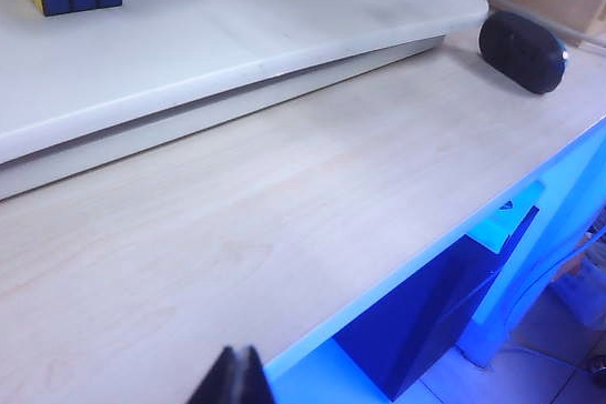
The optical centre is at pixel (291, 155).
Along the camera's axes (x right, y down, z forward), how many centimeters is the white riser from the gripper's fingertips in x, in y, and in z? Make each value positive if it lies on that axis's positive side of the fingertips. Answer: (-1.5, -15.6, 31.9)
